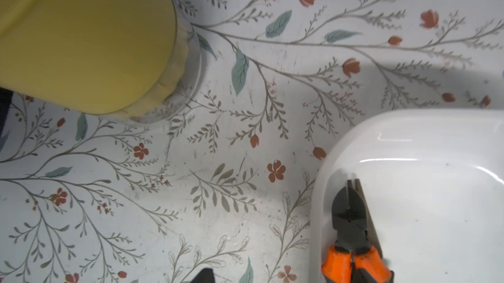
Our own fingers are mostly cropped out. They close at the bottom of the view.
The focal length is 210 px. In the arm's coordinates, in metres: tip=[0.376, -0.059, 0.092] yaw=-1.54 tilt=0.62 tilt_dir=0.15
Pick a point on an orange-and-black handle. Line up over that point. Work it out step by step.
Orange-and-black handle: at (337, 264)
Spot straight below the gripper: (290, 240)
Offset right in the image ≈ 0.033 m
Offset up in the image ≈ -0.009 m
Image right, in the arm's axes = (cos(yaw), sin(yaw)) = (cos(-1.54), sin(-1.54)) = (0.031, -1.000)
Image up, in the arm's axes = (-sin(yaw), cos(yaw)) = (1.000, 0.031)
Move = offset right × image right + offset up × image up = 0.033 × (0.031, -1.000) + (-0.009) × (1.000, 0.031) = (-0.008, -0.033) m
New position = tip + move = (0.376, -0.059) + (-0.008, -0.033) = (0.368, -0.092) m
Length of the move = √((-0.008)² + (-0.033)²) = 0.034 m
Lined up to begin with (within 0.02 m)? 0.034 ≥ 0.02, so no
